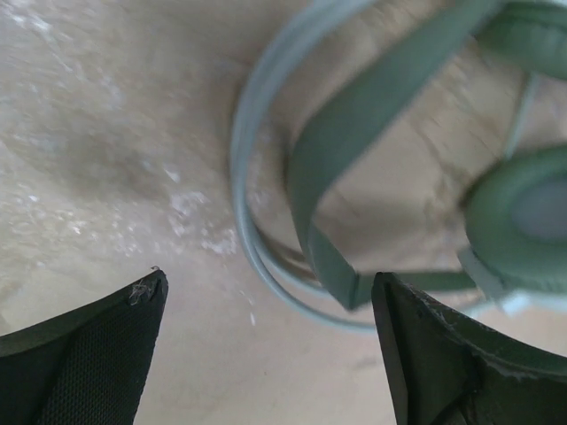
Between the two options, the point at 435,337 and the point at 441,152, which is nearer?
the point at 435,337

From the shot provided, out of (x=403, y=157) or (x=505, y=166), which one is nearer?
(x=403, y=157)

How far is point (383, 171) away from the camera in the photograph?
216mm

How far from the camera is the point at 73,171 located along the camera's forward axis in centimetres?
16.1

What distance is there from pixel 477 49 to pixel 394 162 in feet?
0.243

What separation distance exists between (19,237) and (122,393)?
9.5 centimetres

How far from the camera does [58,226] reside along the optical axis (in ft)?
0.552

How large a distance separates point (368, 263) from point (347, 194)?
0.055 metres

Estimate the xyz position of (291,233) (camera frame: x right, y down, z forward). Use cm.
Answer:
(0.4, 1.2, 21.2)

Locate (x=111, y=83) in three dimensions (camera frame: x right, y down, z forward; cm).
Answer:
(-6.7, -5.0, 15.1)

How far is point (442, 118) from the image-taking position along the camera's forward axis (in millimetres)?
214

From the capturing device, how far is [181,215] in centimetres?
18.5

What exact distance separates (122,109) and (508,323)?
0.362 metres

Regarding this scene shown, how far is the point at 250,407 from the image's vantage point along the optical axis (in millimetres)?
266

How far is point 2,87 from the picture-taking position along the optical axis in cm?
14.0

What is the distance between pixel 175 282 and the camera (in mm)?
201

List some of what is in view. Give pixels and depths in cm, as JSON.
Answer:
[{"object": "green headband", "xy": [342, 159], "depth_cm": 15.3}]

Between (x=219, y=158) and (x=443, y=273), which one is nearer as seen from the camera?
(x=219, y=158)
